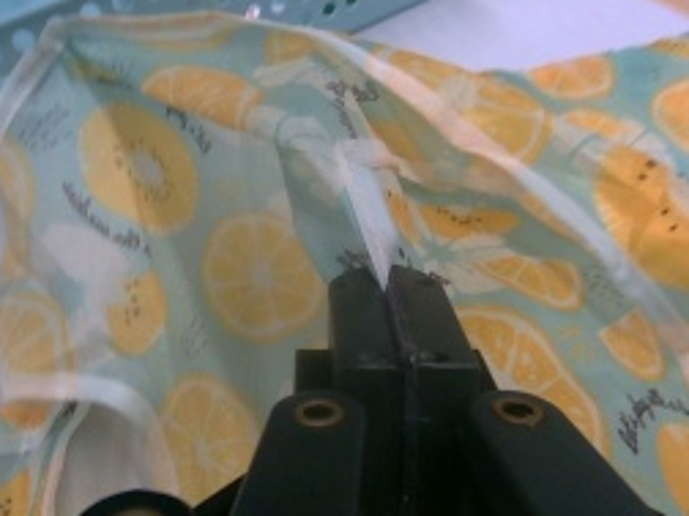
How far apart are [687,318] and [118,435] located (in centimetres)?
20.9

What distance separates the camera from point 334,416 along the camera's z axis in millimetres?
71

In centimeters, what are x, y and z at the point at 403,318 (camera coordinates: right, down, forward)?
(0.9, 0.9, 9.3)

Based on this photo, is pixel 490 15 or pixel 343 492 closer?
pixel 343 492

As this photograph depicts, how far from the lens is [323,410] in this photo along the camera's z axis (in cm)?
7.3

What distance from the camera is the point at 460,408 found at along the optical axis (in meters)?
0.080

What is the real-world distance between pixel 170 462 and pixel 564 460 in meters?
0.157

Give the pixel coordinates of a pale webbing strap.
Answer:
(370, 208)

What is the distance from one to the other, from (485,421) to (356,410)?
15 mm

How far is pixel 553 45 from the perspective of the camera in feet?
1.087

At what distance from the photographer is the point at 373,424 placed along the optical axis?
0.262ft

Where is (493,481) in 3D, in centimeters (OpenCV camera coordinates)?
(1.6, 2.4, 6.4)

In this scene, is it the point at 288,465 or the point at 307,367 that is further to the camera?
the point at 307,367

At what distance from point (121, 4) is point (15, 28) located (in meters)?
0.045

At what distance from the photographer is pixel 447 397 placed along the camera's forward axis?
79mm

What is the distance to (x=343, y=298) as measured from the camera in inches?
4.19

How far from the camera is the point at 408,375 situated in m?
0.080

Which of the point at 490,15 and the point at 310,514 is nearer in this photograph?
the point at 310,514
